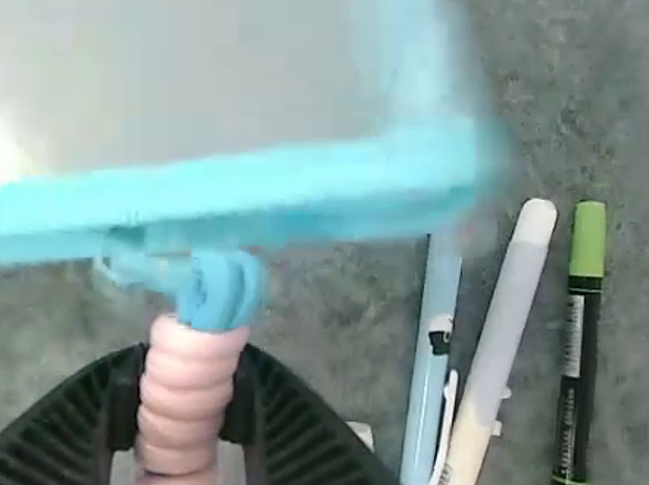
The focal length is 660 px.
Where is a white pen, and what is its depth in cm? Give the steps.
Pixel: (506, 315)
Opposite edges: (471, 366), (509, 377)
Size in the image = sqrt((509 - 471)^2 + (377 - 366)^2) = 40 px
Physical size: about 1.3 cm
Depth = focal length * physical size / size in the image = 660 * 1.3 / 40 = 21.4 cm
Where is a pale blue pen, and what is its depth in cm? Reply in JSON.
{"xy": [431, 382], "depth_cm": 22.6}
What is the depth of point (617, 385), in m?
0.233
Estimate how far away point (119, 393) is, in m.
0.118
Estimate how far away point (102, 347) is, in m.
0.231
